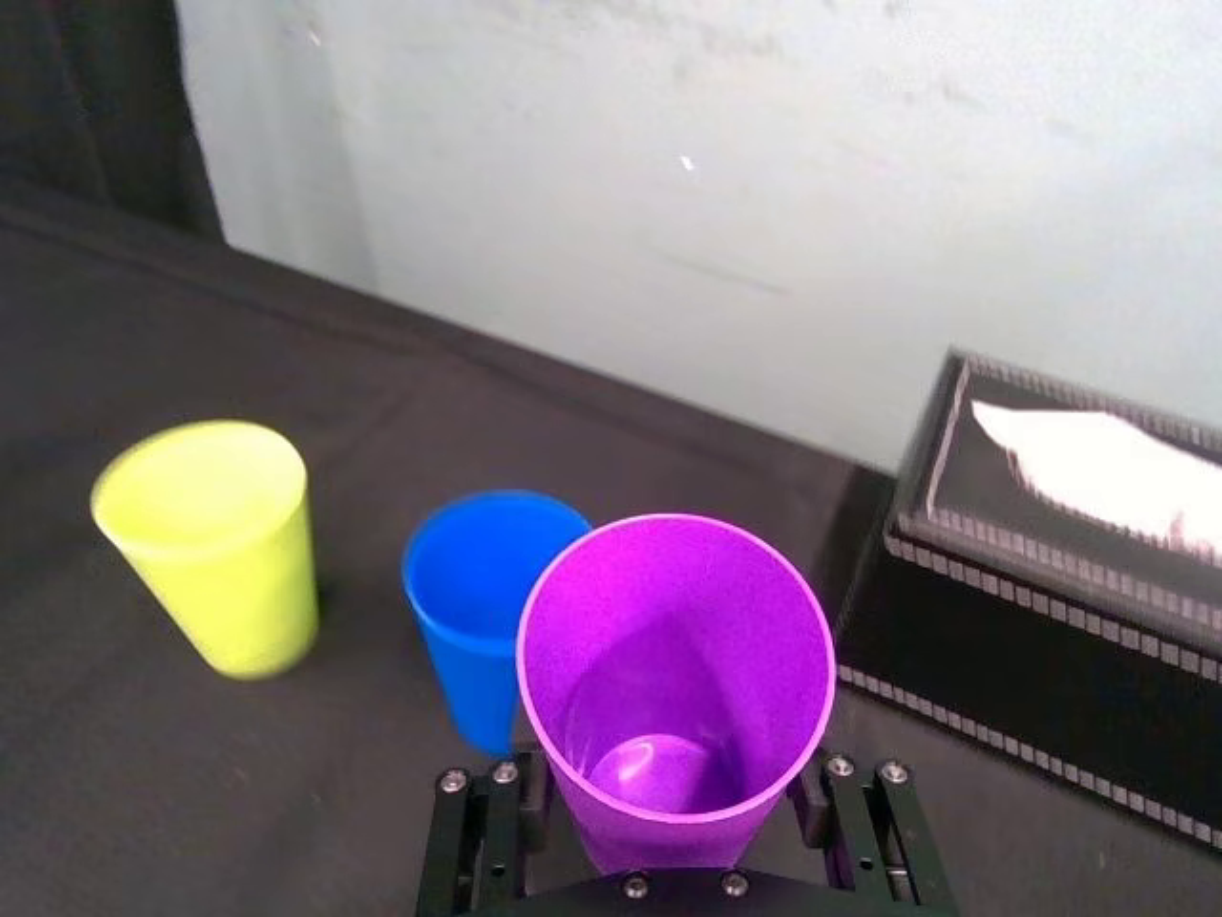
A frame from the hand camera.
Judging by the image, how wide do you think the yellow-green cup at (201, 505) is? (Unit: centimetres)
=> 6.1
